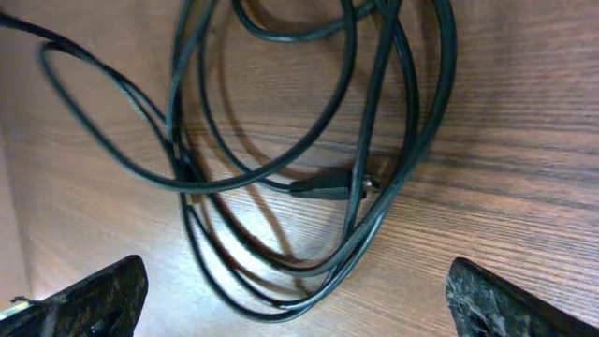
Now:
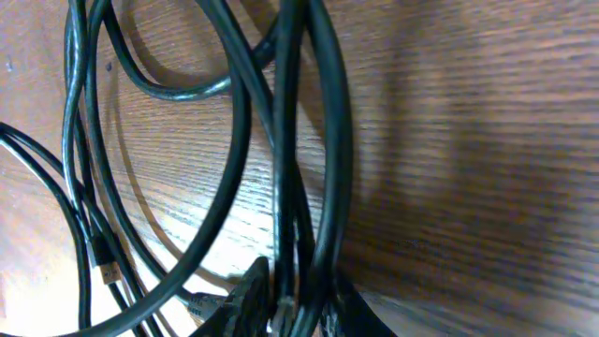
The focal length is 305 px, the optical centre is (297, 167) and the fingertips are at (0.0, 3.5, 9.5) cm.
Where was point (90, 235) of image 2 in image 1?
[180, 167]
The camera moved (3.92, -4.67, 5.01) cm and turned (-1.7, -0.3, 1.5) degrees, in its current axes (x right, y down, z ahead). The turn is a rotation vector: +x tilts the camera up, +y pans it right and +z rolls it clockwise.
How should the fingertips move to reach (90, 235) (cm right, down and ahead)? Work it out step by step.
In image 1: (180, 167)
Lens distortion: small
Corrected for the turn = (180, 167) rotated by (1.7, 0.3, -1.5) degrees = (182, 161)
Parallax in x = 182 - 90 = 92 px
Pixels from centre = 182 - 297 = -115 px
Depth = (focal length * move right - pixels from centre * move ahead) / parallax = (305 * 3.92 - (-115) * 5.01) / 92 = (1195.6 - (-576.15)) / 92 = 1771.75 / 92 = 19.3 cm
Right of the camera: about -13.3 cm
Down from the camera: about 4.4 cm
Offset = (right, down, depth) - fingertips = (-13.3, 4.4, 19.3) - (0.0, 3.5, 9.5) = (-13.3, 0.9, 9.8) cm
Between the fingers? no
